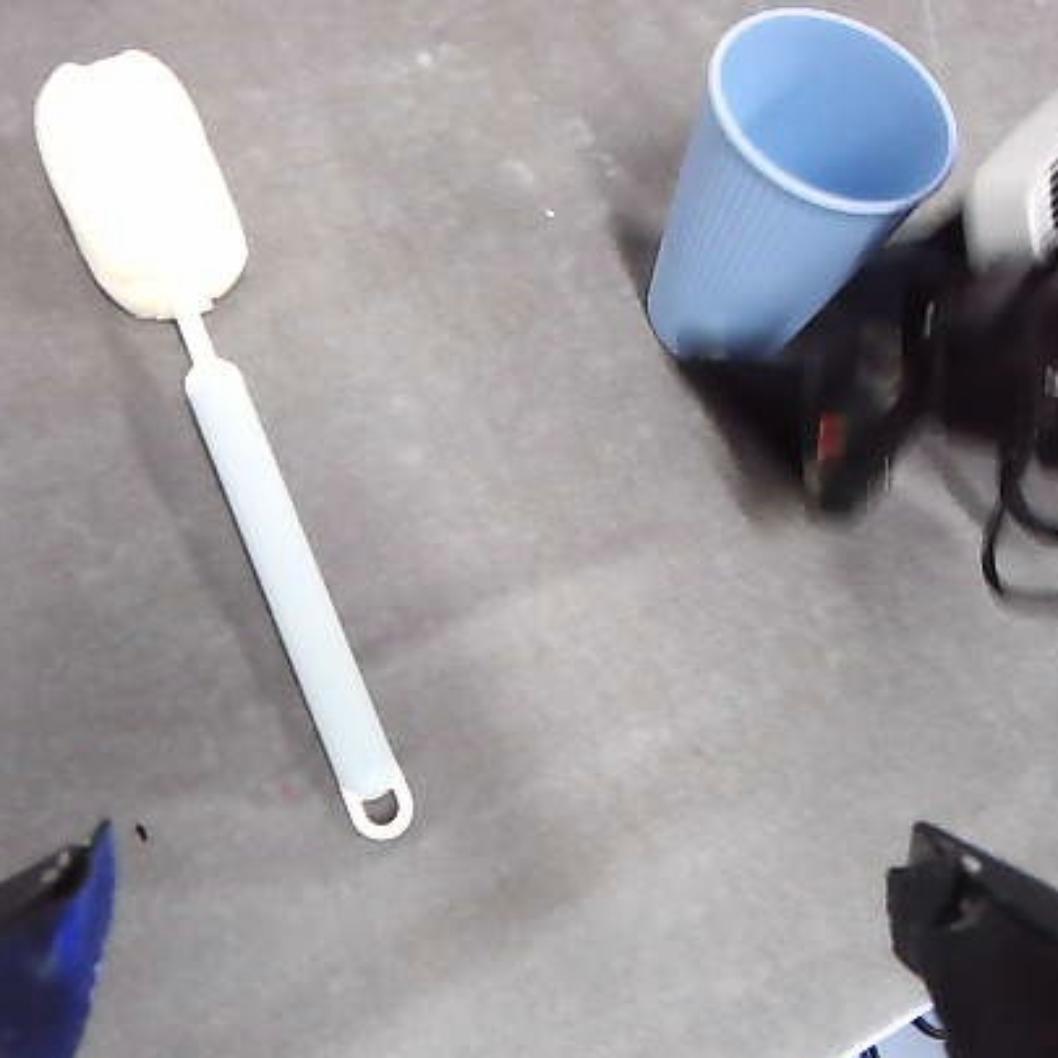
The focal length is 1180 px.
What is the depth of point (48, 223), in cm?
42.8
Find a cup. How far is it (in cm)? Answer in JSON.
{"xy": [792, 194], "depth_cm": 36.6}
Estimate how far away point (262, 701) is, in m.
0.37
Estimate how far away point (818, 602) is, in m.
0.43
